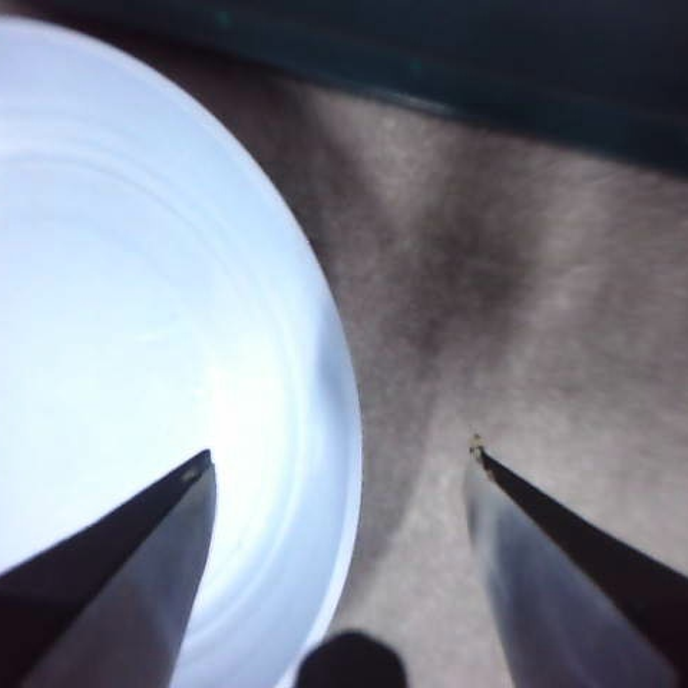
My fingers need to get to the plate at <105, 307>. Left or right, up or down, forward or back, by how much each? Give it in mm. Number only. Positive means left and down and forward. (67, -16, 69)
